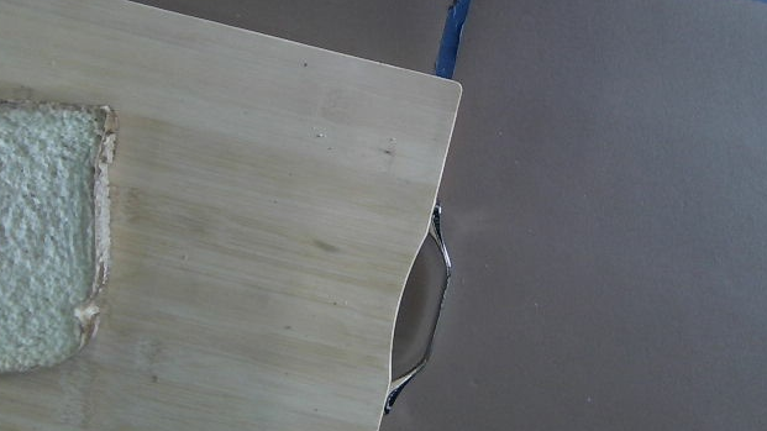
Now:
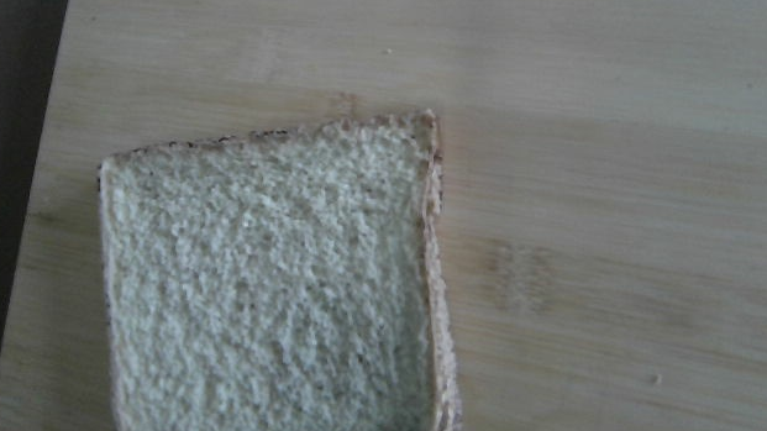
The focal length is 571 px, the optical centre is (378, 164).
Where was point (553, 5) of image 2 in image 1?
[152, 50]
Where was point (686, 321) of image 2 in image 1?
[202, 229]
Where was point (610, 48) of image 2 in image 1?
[180, 81]
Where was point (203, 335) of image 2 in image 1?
out of view
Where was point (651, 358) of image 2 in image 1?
[184, 247]
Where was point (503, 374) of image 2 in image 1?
[109, 254]
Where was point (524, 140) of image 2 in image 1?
[129, 128]
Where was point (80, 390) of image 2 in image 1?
out of view
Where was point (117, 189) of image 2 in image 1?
out of view
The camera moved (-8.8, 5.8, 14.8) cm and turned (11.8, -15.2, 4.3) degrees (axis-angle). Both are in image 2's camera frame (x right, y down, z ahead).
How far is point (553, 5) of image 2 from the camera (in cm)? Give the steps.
Same point in image 1: (152, 50)
Lens distortion: small
With the camera's turn undone = (152, 50) rotated by (-11.8, 15.2, -4.3) degrees = (314, 183)
Shift in x = 314 − 553 = -239 px
Pixels from centre = 314 − 378 = -64 px
Depth = (focal length × move right − pixels from centre × move ahead) ÷ shift = (571 × (-8.8) − (-64) × 14.8) ÷ (-239) = (-5024.8 − (-947.2)) ÷ (-239) = -4077.6 ÷ (-239) = 17.1 cm
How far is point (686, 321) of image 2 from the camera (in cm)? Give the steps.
Same point in image 1: (202, 229)
Lens distortion: small
With the camera's turn undone = (202, 229) rotated by (-11.8, 15.2, -4.3) degrees = (364, 355)
Shift in x = 364 − 686 = -322 px
Pixels from centre = 364 − 378 = -14 px
Depth = (focal length × move right − pixels from centre × move ahead) ÷ shift = (571 × (-8.8) − (-14) × 14.8) ÷ (-322) = (-5024.8 − (-207.2)) ÷ (-322) = -4817.6 ÷ (-322) = 15.0 cm
